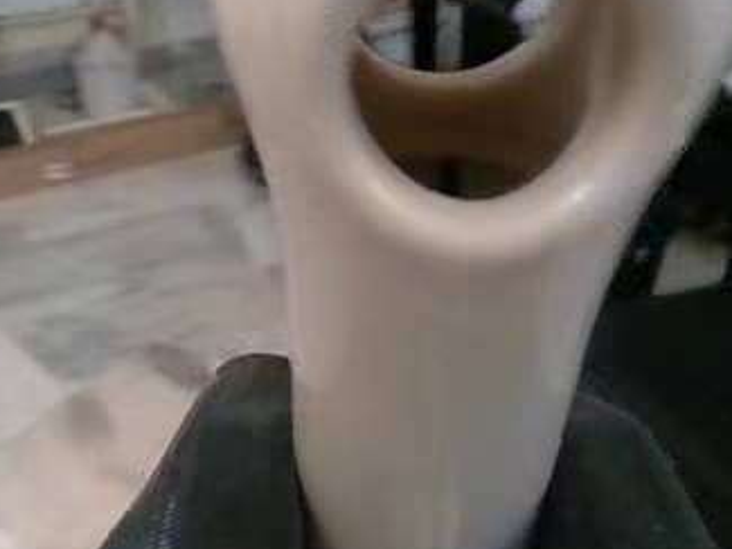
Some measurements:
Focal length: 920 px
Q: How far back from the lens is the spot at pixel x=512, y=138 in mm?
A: 68
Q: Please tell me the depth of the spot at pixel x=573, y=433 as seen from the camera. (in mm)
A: 78
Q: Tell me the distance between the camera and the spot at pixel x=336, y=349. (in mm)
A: 62
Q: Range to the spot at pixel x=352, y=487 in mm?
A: 68
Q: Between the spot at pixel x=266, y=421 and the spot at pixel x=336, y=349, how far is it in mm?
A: 16
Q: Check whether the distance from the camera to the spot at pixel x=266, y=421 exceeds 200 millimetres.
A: No.
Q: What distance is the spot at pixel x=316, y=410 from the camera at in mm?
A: 67
